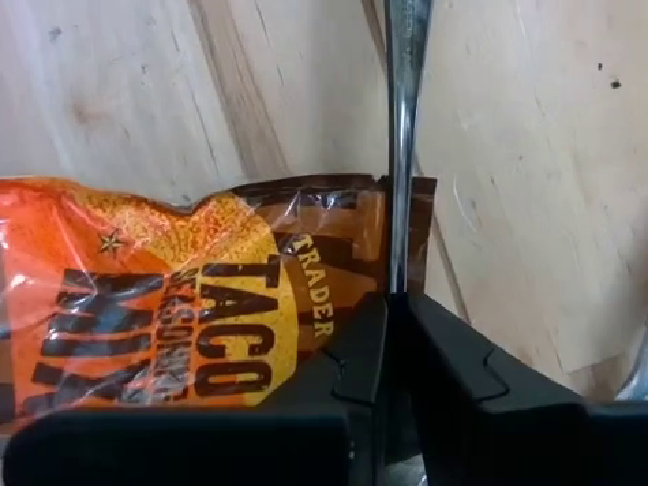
Q: Is the thin metal utensil handle at (399, 120) less than 200 millimetres from the camera? Reply YES or NO.
A: YES
Q: I want to know how far point (254, 262) is from the camera. [mm]
A: Roughly 110 millimetres
Q: How far from point (21, 53) is the thin metal utensil handle at (399, 120) (mm)?
A: Roughly 98 millimetres
